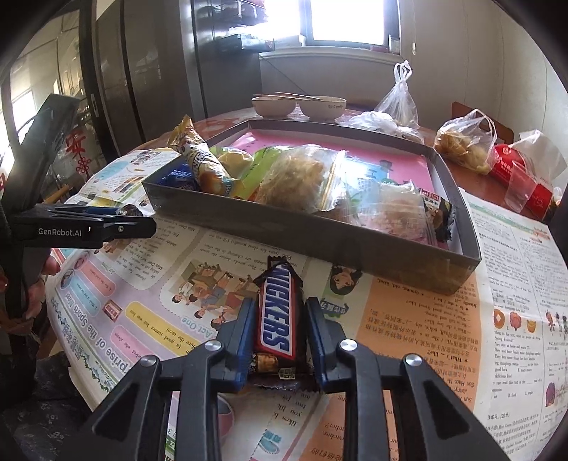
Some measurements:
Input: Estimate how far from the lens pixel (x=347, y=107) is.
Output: 105.8cm.
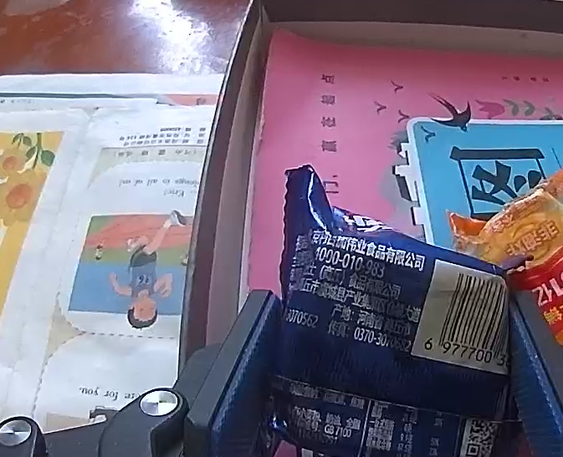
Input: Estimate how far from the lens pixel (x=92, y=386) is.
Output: 14.9cm.
